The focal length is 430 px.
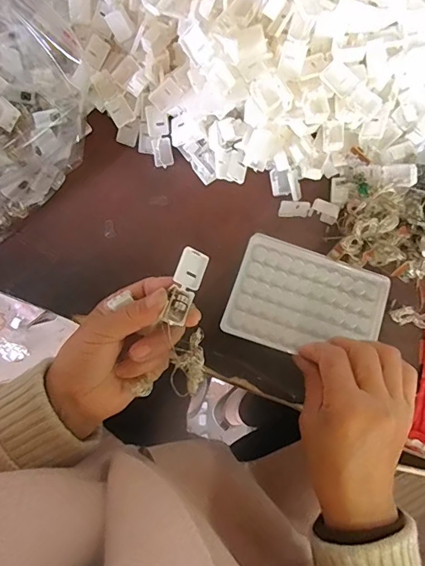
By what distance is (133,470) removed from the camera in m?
0.29

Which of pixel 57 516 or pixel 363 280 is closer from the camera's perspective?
pixel 57 516

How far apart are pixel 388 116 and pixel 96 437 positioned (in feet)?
1.19

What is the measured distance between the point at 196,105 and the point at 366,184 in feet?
0.54

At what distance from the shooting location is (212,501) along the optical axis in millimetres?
424

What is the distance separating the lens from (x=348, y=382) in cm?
29.6

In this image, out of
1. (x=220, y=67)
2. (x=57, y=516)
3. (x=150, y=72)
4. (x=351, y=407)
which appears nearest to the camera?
(x=57, y=516)

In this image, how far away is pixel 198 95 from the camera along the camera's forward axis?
36.8 centimetres

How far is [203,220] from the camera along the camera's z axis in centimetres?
42.1

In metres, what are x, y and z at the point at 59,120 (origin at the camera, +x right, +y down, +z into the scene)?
(-0.129, -0.138, 0.367)

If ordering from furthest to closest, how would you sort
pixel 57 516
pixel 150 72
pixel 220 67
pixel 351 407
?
pixel 150 72, pixel 220 67, pixel 351 407, pixel 57 516

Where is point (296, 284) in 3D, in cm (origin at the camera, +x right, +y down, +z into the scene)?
(7.5, 0.2, 38.4)

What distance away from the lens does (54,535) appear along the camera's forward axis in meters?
0.24

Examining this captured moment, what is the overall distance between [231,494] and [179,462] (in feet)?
0.20

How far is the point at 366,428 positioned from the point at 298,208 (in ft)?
0.68

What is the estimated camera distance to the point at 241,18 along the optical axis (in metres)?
0.36

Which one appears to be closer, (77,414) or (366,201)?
(77,414)

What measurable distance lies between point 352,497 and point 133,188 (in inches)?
12.59

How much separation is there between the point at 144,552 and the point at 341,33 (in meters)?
0.40

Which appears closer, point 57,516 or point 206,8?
point 57,516

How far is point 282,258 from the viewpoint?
39.0 centimetres

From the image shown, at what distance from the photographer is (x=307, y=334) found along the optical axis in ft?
1.22

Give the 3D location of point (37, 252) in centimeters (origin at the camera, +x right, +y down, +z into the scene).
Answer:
(-16.7, -2.9, 41.4)
